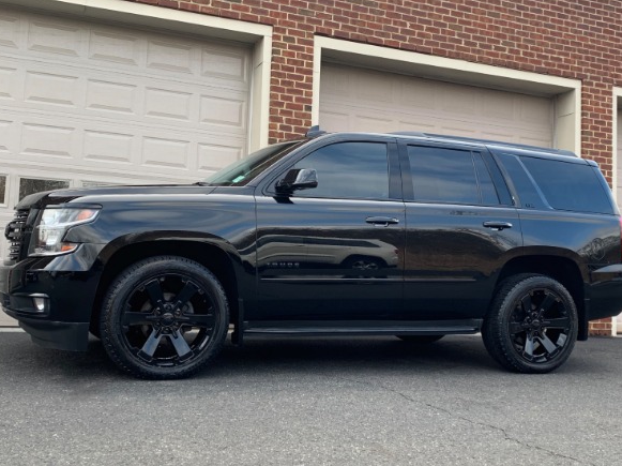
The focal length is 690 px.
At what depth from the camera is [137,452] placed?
3082mm

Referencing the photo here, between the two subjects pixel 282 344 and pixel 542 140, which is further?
pixel 542 140

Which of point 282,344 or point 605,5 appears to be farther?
point 605,5

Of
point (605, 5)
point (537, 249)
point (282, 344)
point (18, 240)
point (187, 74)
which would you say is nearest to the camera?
point (18, 240)

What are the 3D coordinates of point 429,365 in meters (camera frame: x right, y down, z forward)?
(1.00, 1.11, 5.78)

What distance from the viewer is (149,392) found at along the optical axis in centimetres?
424

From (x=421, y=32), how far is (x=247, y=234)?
5287 millimetres

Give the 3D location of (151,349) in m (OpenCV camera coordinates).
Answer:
(-1.05, 0.77, 4.54)

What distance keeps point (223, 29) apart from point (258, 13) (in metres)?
0.48

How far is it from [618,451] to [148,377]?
111 inches

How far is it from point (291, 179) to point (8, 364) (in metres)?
2.46

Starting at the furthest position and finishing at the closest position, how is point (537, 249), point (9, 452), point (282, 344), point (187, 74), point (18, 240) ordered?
point (187, 74) > point (282, 344) > point (537, 249) > point (18, 240) > point (9, 452)

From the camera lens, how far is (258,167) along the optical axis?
17.1 feet

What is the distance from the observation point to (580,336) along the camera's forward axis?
5.82m

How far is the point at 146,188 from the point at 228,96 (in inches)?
150

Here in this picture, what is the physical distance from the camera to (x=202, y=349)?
4682 mm

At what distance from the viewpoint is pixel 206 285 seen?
466cm

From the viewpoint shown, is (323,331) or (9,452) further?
(323,331)

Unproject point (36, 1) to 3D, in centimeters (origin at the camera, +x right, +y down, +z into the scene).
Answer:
(-291, -245, 732)

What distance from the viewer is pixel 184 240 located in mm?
4672

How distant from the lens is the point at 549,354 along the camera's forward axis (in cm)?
562

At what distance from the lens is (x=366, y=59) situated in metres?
8.82

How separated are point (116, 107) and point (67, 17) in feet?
3.60
